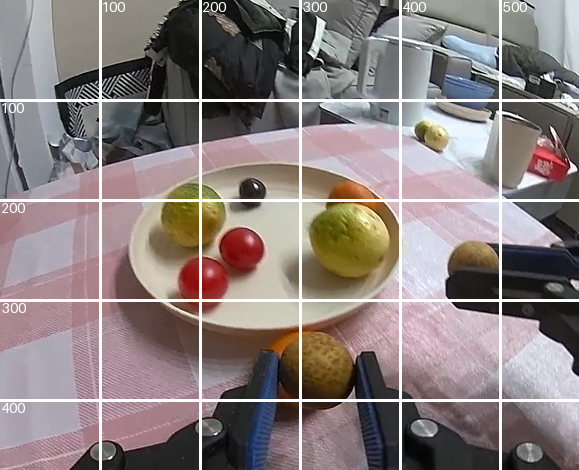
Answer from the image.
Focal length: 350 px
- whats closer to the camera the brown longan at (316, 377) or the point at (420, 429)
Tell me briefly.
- Going with the point at (420, 429).
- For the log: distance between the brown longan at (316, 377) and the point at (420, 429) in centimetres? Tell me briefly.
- It's about 4.8cm.
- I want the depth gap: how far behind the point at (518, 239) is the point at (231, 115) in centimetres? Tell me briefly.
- I'd say 81.1cm.
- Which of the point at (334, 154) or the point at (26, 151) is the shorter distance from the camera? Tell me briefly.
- The point at (334, 154).
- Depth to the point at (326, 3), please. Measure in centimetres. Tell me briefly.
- Looks like 145.4cm.
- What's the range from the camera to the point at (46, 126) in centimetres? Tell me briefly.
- 113.8cm or so.
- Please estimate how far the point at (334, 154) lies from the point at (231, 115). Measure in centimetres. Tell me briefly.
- Somewhere around 78.5cm.
